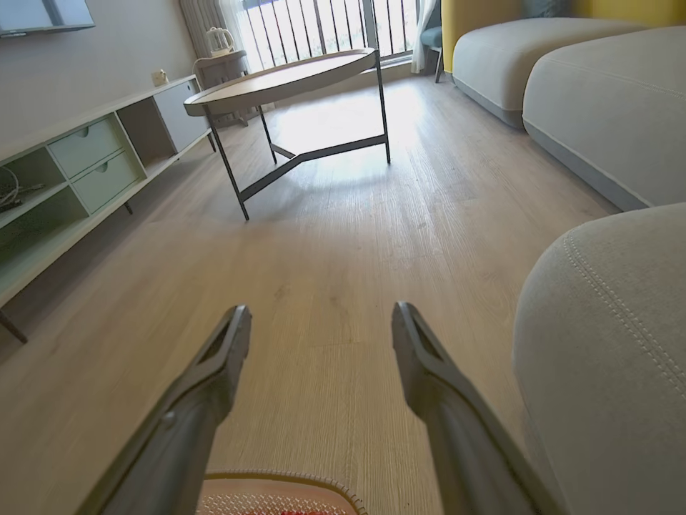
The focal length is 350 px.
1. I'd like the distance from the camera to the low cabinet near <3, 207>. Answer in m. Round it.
1.11 metres.
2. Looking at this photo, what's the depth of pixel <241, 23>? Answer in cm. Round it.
277 centimetres.
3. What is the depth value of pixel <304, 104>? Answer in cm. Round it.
309 centimetres.
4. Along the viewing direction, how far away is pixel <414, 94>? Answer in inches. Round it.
100 inches.
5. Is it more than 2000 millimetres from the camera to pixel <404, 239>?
No.
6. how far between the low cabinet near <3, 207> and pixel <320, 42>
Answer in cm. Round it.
280 centimetres.
